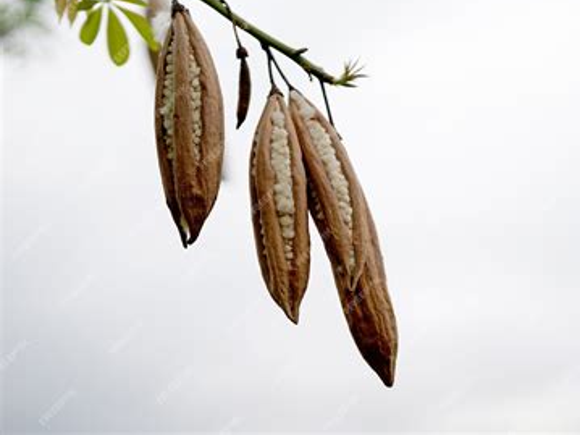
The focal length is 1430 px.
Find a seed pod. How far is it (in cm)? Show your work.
Location: (348, 240)
Edge pixels: (296, 91), (390, 385)
Size in the image = sqrt((390 - 296)^2 + (385 - 91)^2) = 309 px
Real size ≈ 17.1 cm
Depth = focal length * real size / size in the image = 1430 * 17.1 / 309 = 79.1 cm
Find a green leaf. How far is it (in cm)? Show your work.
Location: (117, 39)
Edge pixels: (110, 8), (121, 63)
Size in the image = sqrt((121 - 110)^2 + (63 - 8)^2) = 56 px
Real size ≈ 4.7 cm
Depth = focal length * real size / size in the image = 1430 * 4.7 / 56 = 120.0 cm
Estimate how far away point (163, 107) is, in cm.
80.6
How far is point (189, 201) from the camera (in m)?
0.781
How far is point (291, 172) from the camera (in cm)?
78.8
